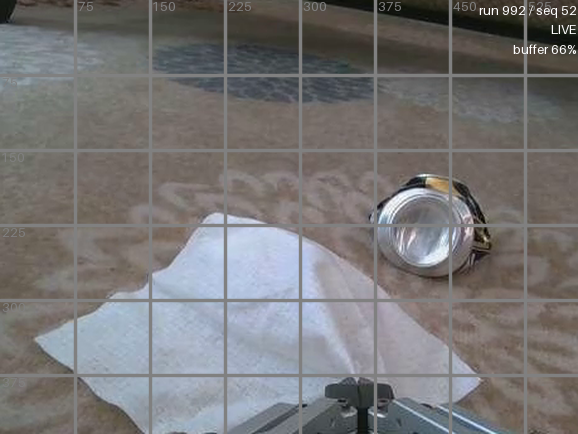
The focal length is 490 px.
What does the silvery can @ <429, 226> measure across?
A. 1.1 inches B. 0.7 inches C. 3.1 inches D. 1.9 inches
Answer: C
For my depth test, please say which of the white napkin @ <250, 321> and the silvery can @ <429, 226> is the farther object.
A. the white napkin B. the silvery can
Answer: B
